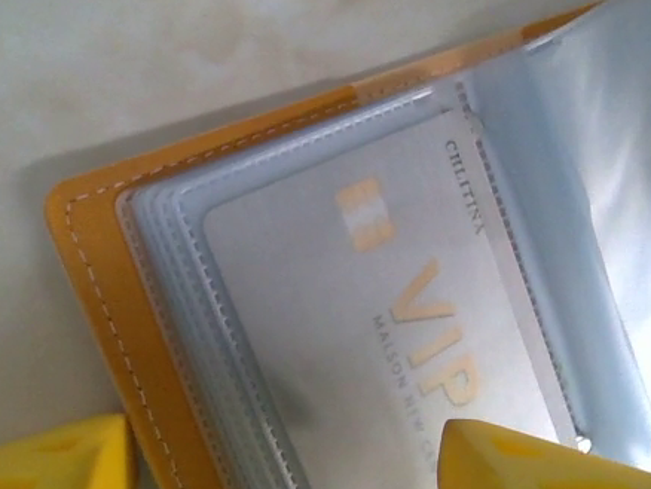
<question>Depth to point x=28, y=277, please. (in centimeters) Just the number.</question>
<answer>8.9</answer>
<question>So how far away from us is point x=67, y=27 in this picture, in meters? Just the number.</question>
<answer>0.091</answer>
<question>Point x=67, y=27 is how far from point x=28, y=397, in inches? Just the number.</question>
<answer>2.3</answer>
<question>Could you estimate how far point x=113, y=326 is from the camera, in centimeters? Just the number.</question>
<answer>9.1</answer>
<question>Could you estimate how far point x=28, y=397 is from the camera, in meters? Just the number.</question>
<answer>0.088</answer>
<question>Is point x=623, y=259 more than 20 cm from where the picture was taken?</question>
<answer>No</answer>
